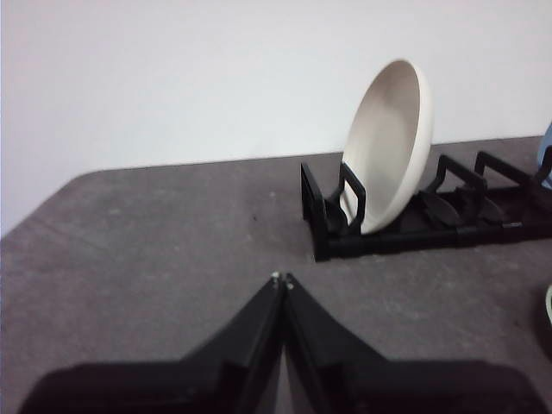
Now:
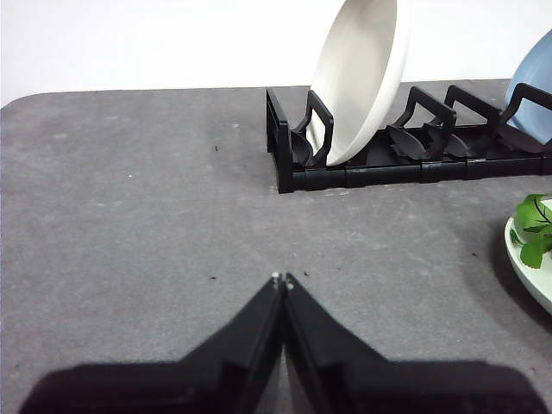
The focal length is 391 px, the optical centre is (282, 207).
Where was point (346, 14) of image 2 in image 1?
[373, 93]
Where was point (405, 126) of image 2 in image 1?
[438, 191]
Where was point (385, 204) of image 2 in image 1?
[421, 272]
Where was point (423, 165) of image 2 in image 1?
[458, 230]
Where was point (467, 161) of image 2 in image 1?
[503, 225]
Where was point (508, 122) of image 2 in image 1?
[543, 184]
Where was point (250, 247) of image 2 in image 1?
hidden
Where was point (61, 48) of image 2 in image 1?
[117, 132]
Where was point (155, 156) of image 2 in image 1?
[199, 228]
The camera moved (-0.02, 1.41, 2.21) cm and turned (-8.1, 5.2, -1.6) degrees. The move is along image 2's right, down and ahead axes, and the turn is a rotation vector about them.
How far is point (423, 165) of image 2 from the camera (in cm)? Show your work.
In image 1: (458, 230)
Lens distortion: small
Without the rotation = (458, 230) rotated by (8.1, -5.2, 1.6) degrees = (417, 179)
Shift in y = 179 − 165 = 14 px
Pixels from centre = 179 − 207 = -28 px
Depth = (focal length × move down − pixels from centre × move ahead) ÷ shift = (391 × 1.41 − (-28) × 2.21) ÷ 14 = (551.31 − (-61.88)) ÷ 14 = 613.19 ÷ 14 = 43.8 cm
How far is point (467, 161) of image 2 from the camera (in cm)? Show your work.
In image 1: (503, 225)
Lens distortion: small
Without the rotation = (503, 225) rotated by (8.1, -5.2, 1.6) degrees = (459, 175)
Shift in y = 175 − 161 = 14 px
Pixels from centre = 175 − 207 = -32 px
Depth = (focal length × move down − pixels from centre × move ahead) ÷ shift = (391 × 1.41 − (-32) × 2.21) ÷ 14 = (551.31 − (-70.72)) ÷ 14 = 622.03 ÷ 14 = 44.4 cm
